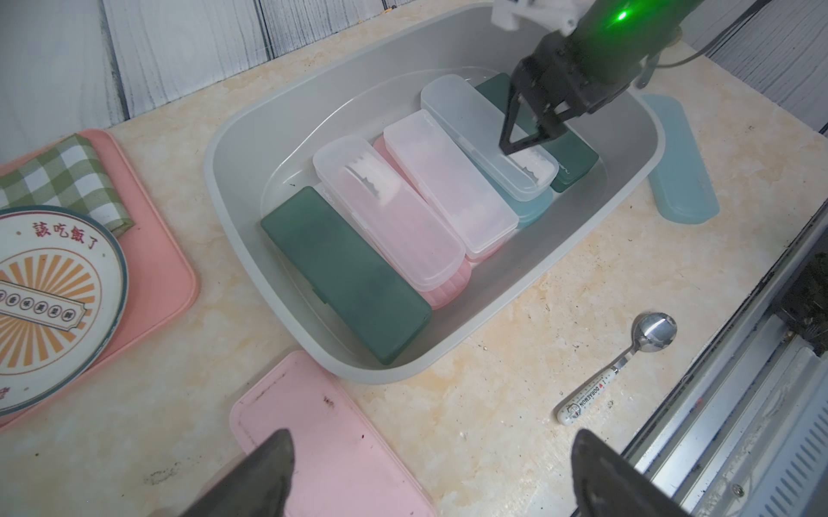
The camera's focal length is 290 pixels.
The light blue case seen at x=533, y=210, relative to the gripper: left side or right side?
Right.
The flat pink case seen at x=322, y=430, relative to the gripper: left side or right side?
Left.
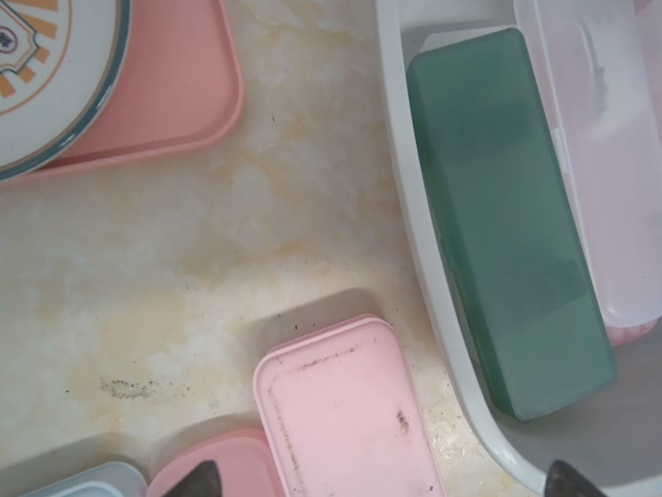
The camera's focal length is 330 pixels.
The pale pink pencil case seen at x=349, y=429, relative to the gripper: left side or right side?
Left.
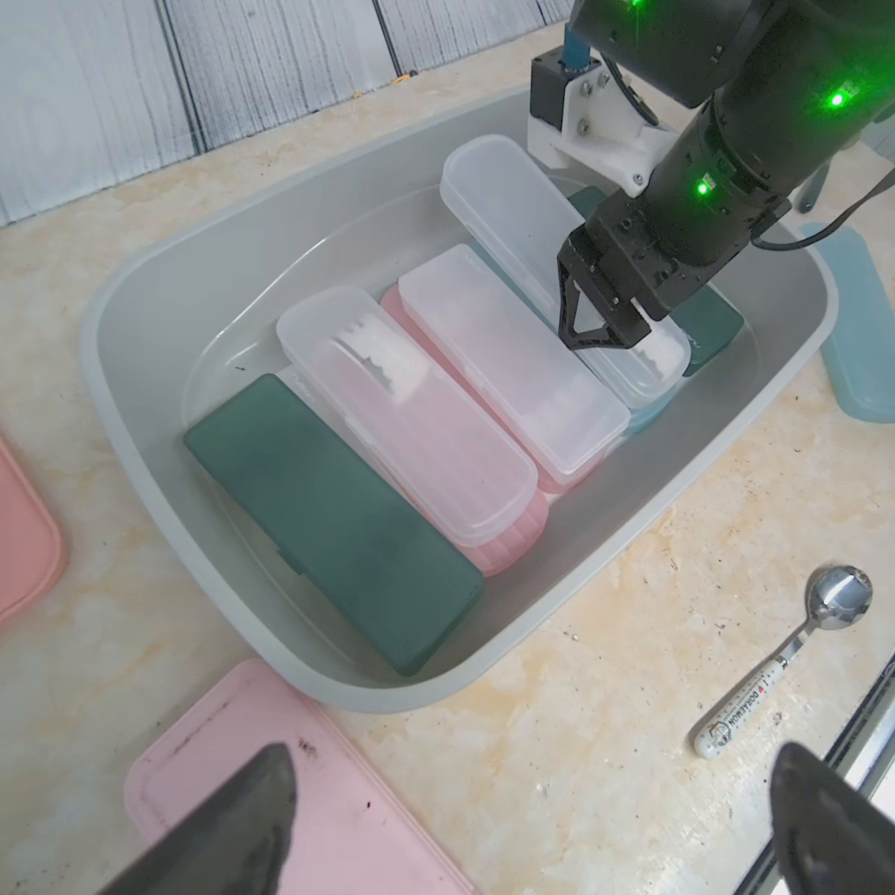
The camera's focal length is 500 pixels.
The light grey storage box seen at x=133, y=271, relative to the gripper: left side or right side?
Left.
